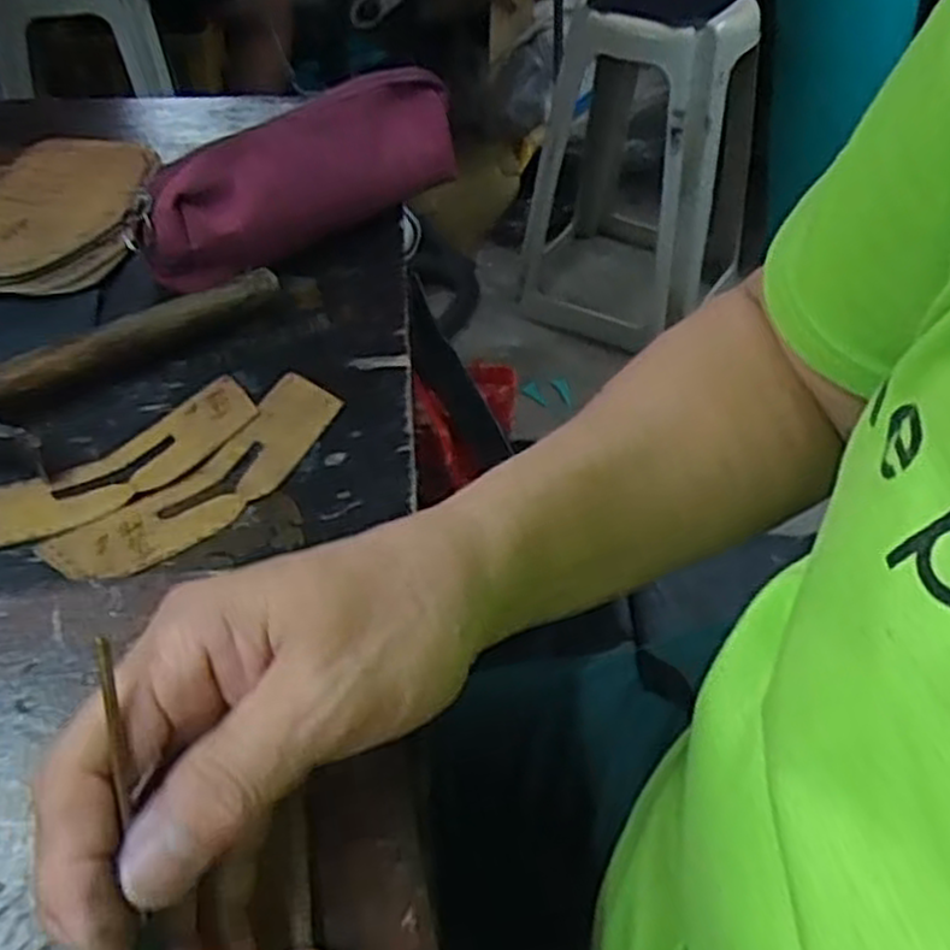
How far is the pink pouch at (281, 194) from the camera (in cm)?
53.1
